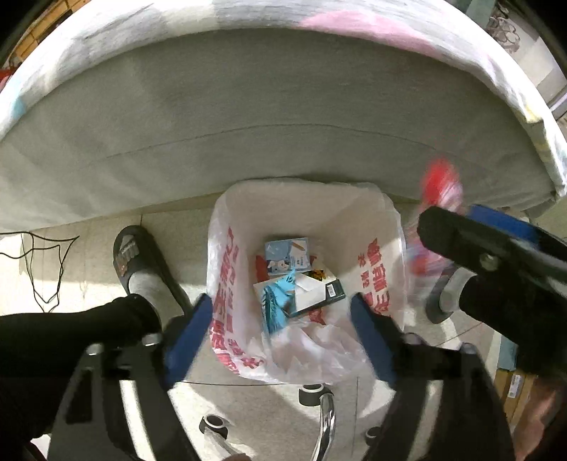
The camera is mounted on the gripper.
> Quick one: depth of the white bin bag located at <226, 269>? Write 'can't see it' for anything that's not in the picture.
About 25.5 cm
> Please estimate how far the surface at <350, 107> lies from the blue wrapper located at <278, 304>. Write 'can't see it' for anything that's not in the picture.
About 33.2 cm
